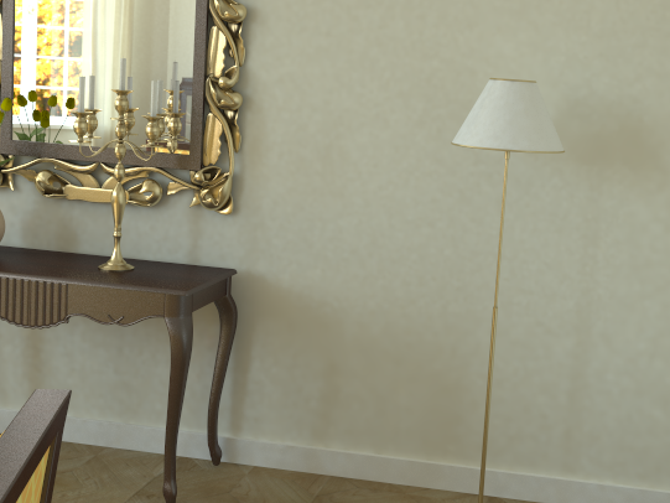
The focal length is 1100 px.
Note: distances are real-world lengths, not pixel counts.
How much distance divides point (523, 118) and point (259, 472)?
1.74m

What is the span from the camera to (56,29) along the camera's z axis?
427 centimetres

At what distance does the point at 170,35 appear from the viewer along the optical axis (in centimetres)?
415

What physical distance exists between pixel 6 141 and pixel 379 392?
68.2 inches

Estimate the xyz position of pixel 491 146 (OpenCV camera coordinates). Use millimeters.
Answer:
(496, -333, 3457)

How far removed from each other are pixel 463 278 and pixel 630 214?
65 centimetres

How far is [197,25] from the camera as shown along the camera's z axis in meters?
4.11

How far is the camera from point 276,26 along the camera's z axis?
409 centimetres

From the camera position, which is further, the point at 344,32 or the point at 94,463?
the point at 94,463

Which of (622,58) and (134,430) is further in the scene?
(134,430)

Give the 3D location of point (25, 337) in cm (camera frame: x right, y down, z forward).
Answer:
(-123, 34, 454)

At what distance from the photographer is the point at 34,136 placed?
4.35 meters

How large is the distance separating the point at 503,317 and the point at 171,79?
152cm

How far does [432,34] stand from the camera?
155 inches

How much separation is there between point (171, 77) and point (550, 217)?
151cm

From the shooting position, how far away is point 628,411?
13.0 ft

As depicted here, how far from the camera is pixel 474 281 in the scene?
404cm

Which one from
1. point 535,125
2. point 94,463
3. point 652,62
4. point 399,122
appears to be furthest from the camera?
point 94,463

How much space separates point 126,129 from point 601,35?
181 centimetres

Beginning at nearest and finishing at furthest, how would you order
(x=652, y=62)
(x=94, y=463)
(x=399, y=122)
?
(x=652, y=62) < (x=399, y=122) < (x=94, y=463)

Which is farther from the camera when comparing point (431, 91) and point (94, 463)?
point (94, 463)

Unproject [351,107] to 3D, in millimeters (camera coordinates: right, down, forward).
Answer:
(61, -534, 4063)

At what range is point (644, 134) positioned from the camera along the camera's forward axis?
380cm
